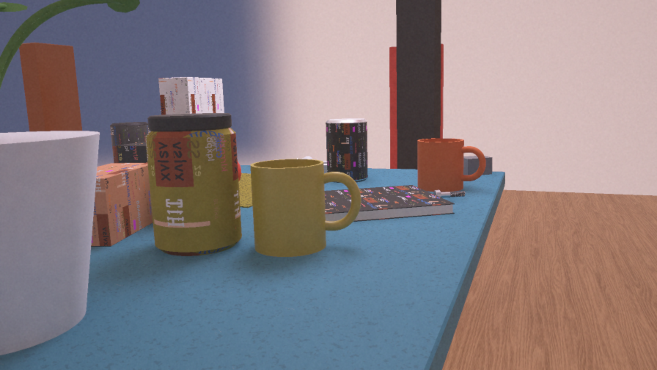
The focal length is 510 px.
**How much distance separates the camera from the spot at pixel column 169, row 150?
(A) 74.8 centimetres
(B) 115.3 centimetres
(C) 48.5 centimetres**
(C) 48.5 centimetres

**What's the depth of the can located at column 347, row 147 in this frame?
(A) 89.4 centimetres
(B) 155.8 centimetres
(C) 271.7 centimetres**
(A) 89.4 centimetres

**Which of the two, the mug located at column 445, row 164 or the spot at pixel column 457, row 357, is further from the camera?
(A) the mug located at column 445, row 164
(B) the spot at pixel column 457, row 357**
(B) the spot at pixel column 457, row 357

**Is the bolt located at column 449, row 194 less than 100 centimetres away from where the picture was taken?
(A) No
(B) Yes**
(B) Yes

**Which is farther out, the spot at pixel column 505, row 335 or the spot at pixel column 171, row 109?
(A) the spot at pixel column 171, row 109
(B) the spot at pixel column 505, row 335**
(B) the spot at pixel column 505, row 335

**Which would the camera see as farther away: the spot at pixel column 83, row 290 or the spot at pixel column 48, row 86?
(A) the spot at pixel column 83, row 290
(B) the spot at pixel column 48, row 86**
(B) the spot at pixel column 48, row 86

